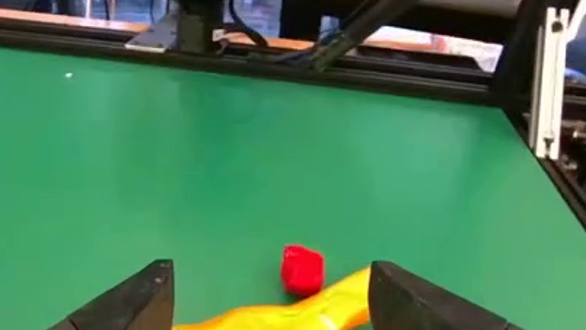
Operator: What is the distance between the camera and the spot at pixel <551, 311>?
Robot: It's 11.5 inches away.
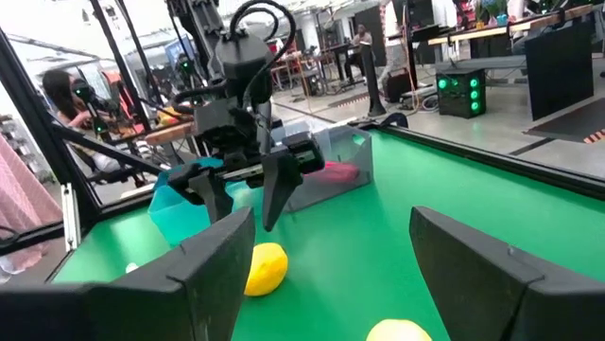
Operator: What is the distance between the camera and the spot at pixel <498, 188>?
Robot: It's 17.7 inches away.
